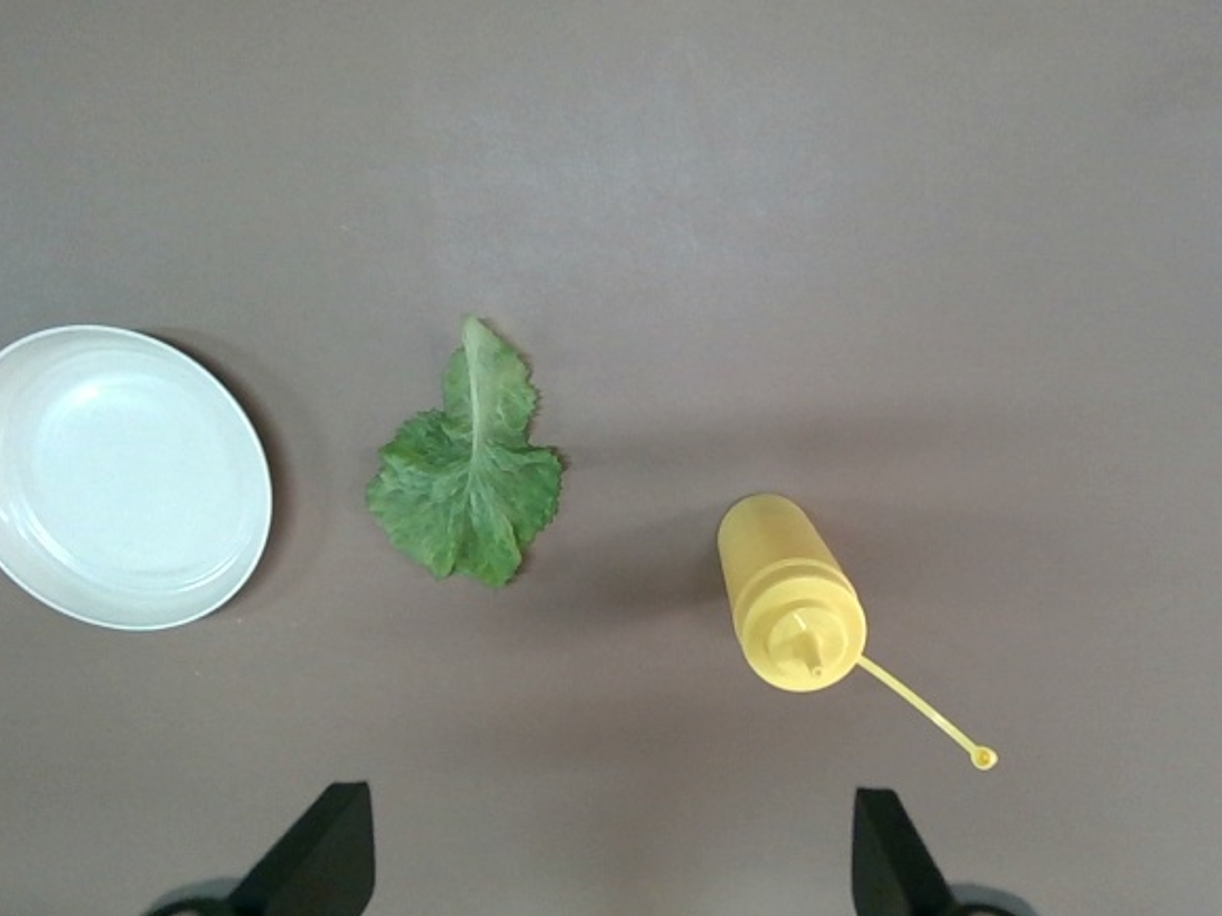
Input: Would a 8 centimetres slot accommodate the lettuce leaf widthwise? Answer in JSON.
Output: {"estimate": false}
Input: what depth is the lettuce leaf at
[centimeters] Round it. Answer in JSON.
Output: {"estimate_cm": 53}
Input: Given the yellow mustard bottle and the cream plate, return the one closer to the camera. Answer in JSON.
Output: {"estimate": "yellow mustard bottle"}
Input: How far are the yellow mustard bottle at (790, 592) and the cream plate at (123, 475) from each other in centimeters? Round it. Answer in JSON.
Output: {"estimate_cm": 45}
